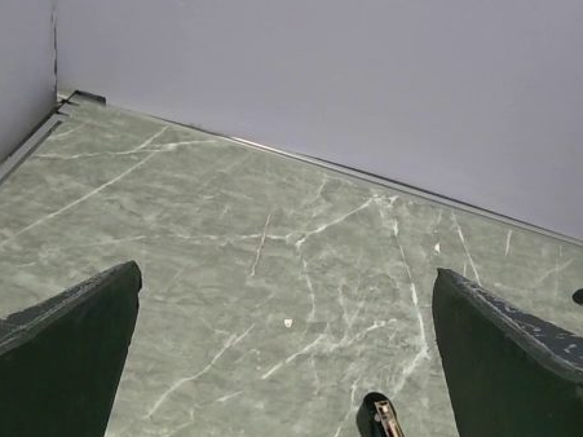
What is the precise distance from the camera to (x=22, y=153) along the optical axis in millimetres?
601

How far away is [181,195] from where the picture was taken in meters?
0.597

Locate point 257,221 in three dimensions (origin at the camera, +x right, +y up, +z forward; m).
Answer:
(-0.039, -0.004, 0.598)

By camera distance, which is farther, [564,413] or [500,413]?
[500,413]

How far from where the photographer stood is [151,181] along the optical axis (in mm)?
603

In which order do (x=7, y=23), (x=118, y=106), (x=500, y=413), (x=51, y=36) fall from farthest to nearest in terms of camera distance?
1. (x=118, y=106)
2. (x=51, y=36)
3. (x=7, y=23)
4. (x=500, y=413)

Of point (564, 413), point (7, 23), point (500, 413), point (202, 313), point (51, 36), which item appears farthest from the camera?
point (51, 36)

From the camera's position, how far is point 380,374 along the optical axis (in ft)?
1.587

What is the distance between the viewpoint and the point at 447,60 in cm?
62.6

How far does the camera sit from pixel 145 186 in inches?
23.29

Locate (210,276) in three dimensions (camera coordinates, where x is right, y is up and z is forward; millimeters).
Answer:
(-83, -59, 520)

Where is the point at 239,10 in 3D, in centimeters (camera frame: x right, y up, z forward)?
(-6.3, 25.3, 61.7)

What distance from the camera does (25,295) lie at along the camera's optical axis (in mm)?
447

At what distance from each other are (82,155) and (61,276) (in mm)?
186

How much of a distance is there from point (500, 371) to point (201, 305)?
417mm

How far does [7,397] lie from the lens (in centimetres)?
8.6

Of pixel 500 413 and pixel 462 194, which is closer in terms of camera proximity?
pixel 500 413

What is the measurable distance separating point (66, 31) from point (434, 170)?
1.748ft

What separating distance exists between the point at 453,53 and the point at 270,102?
9.58 inches

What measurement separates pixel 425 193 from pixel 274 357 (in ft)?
1.261

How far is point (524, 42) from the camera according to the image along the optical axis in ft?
1.968

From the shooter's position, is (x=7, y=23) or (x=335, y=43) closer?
(x=7, y=23)

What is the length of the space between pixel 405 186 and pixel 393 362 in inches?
12.28
